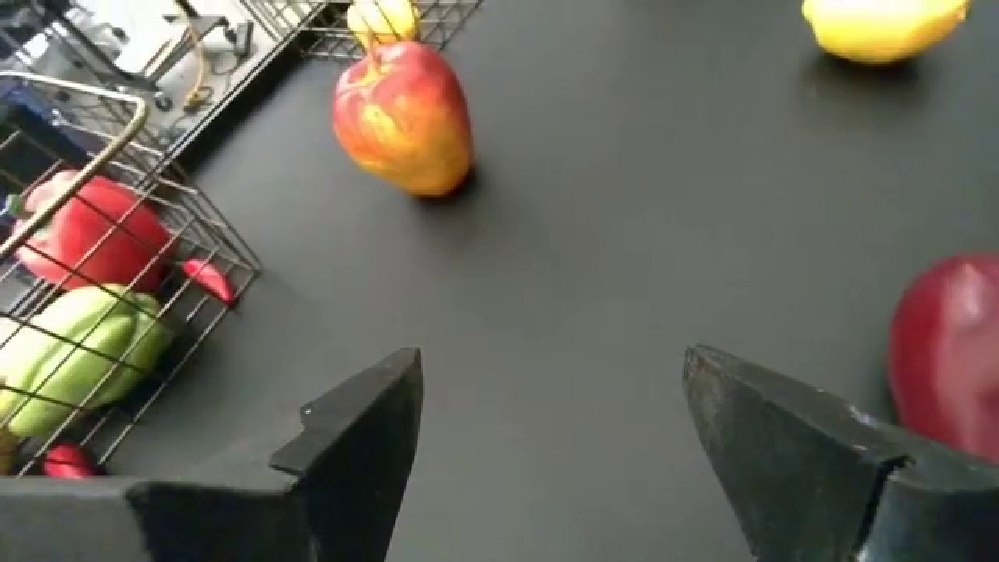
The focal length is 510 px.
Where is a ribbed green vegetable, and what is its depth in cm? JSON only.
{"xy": [33, 353], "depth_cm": 27.1}
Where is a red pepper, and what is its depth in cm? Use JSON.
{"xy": [78, 227], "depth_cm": 30.9}
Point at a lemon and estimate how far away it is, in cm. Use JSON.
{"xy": [876, 32], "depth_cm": 25.3}
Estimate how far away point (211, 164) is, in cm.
43.6
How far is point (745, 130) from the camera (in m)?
0.285
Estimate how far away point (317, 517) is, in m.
0.061
